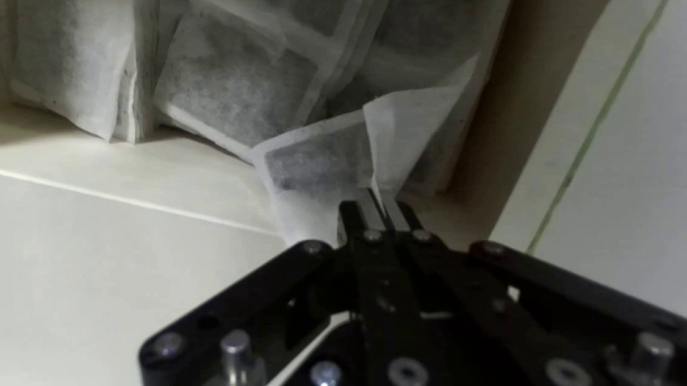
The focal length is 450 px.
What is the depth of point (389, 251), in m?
0.122
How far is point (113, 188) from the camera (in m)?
0.168
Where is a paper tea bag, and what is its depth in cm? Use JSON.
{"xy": [313, 162], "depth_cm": 18.2}
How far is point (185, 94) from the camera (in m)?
0.219
